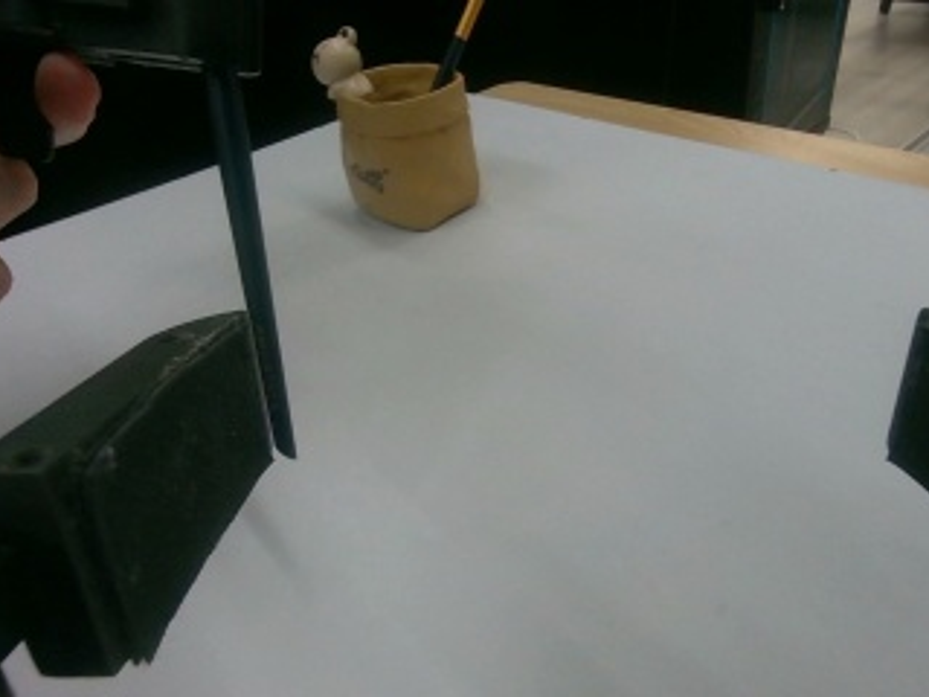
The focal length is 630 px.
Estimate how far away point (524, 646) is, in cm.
17.4
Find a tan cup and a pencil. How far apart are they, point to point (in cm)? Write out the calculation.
Tan cup: pixel (407, 140), depth ≈ 34.3 cm
Pencil: pixel (451, 62), depth ≈ 35.7 cm
Difference across the image ≈ 5.4 cm
Depth difference = 35.7 - 34.3 = 1.4 cm
Straight-line distance = sqrt(difference across the image^2 + depth difference^2) = sqrt(5.4^2 + 1.4^2) = 5.6 cm
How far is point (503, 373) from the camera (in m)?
0.27
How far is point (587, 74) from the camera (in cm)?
125.7
